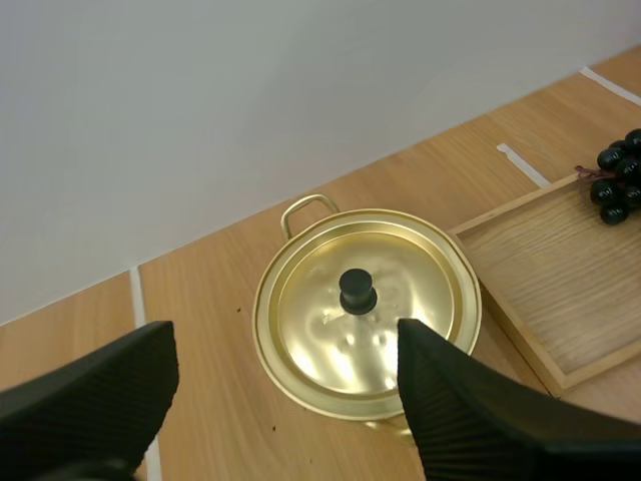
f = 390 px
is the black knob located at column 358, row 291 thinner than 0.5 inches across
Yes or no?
no
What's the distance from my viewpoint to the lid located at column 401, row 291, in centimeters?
28.8 centimeters
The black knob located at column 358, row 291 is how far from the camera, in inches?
10.5 inches
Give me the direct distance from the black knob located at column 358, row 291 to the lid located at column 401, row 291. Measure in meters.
0.039 meters
